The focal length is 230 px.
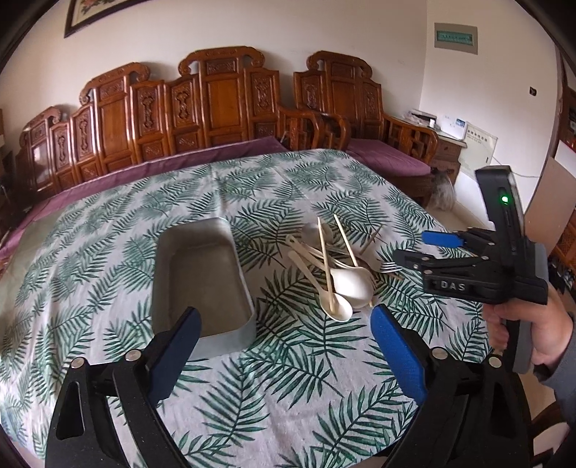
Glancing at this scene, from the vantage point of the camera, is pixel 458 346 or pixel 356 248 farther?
pixel 356 248

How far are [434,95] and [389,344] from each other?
7.336ft

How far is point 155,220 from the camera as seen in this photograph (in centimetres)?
44.9

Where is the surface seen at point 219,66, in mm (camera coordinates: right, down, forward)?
(-403, -1014, 1030)

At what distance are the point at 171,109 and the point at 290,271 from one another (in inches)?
50.30

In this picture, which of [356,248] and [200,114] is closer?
[356,248]

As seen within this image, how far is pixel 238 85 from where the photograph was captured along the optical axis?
112.2cm

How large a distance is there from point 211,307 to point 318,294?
154 mm

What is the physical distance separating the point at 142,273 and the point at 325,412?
0.349m

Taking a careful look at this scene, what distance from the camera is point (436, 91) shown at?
53.75 inches

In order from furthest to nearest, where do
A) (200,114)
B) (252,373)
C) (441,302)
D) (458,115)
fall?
(458,115)
(200,114)
(441,302)
(252,373)

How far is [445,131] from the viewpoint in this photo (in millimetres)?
1405

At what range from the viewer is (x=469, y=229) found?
215mm

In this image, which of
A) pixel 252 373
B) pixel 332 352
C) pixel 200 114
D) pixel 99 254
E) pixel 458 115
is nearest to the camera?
pixel 252 373

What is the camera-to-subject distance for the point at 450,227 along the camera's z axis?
1369mm

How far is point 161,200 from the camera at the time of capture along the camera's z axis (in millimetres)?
519

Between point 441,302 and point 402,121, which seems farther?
point 402,121

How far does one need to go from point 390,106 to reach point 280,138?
1046mm

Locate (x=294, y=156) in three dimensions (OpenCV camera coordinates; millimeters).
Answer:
(21, -269, 747)

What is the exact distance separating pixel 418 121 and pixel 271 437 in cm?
202.4

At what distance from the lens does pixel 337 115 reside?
35.12 inches

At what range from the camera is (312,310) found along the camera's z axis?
0.963 ft

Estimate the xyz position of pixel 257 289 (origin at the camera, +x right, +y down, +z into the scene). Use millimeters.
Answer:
(-45, 81, 320)
